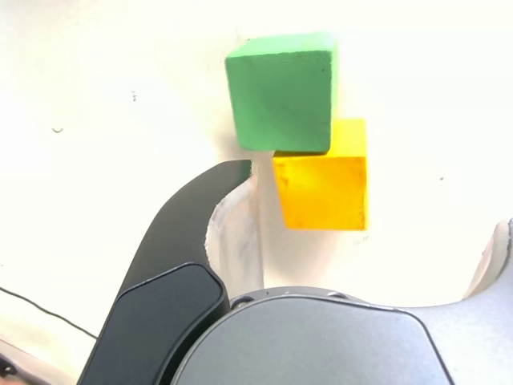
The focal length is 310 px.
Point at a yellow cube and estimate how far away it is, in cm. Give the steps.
Position in the image: (321, 181)
Edge pixels: (274, 177), (367, 174)
Size in pixels = sqrt((367 - 274)^2 + (177 - 174)^2) = 93 px
True size ≈ 4.0 cm
Depth = focal length * true size / size in pixels = 310 * 4.0 / 93 = 13.3 cm
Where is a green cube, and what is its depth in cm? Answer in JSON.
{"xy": [282, 91], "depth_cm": 12.0}
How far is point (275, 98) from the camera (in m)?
0.122
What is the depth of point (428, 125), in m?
0.150
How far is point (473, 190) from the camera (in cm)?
16.2
